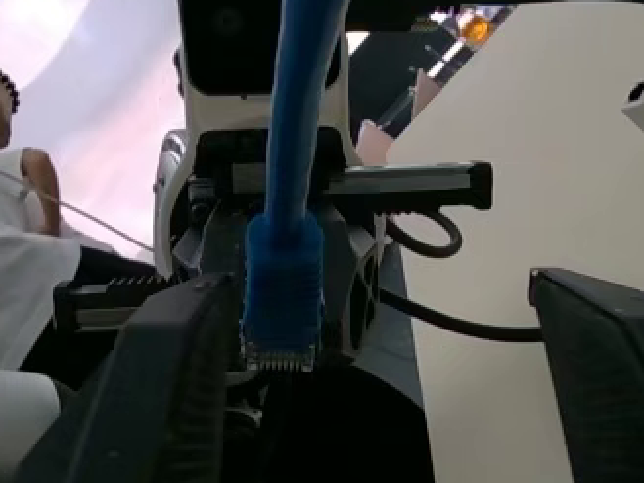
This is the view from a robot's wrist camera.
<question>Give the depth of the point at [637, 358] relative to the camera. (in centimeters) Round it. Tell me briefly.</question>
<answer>The scene depth at the point at [637, 358] is 7 centimetres.</answer>
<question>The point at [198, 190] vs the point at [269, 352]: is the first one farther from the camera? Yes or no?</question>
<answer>yes</answer>
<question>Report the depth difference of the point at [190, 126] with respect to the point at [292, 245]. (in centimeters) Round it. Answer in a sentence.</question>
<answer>Depth-wise, the point at [190, 126] exceeds the point at [292, 245] by 11 centimetres.</answer>
